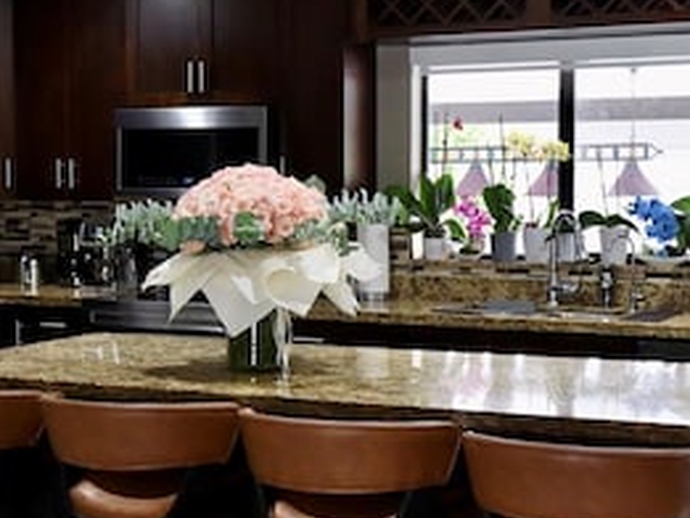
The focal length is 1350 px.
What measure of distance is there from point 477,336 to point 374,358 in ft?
4.59

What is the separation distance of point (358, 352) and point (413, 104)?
226 cm

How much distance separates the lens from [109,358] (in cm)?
376

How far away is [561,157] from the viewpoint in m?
5.54

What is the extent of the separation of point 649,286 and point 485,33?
1213 millimetres

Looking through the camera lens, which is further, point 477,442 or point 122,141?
point 122,141

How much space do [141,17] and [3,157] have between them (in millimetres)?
945

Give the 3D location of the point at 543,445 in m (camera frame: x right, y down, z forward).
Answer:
(0.38, 0.36, 2.59)

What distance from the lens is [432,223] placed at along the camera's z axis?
19.0ft

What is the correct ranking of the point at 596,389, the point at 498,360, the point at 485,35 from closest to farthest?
the point at 596,389, the point at 498,360, the point at 485,35

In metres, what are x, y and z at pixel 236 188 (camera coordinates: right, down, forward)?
(-0.26, -0.17, 3.28)

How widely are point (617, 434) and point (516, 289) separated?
2889 millimetres

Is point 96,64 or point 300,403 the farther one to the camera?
point 96,64

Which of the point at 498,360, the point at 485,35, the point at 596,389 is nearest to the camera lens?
the point at 596,389

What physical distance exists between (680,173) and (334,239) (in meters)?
2.55

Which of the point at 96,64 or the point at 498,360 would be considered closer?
the point at 498,360

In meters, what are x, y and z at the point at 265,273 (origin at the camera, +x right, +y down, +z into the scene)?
(-0.19, 0.03, 3.25)

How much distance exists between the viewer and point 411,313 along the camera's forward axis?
5.22 m

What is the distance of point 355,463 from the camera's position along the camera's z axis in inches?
109

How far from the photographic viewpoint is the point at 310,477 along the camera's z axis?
2798 mm

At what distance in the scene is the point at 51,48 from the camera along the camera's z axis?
6.25 metres

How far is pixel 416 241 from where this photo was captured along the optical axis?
5.93 m

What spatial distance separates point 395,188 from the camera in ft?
19.2
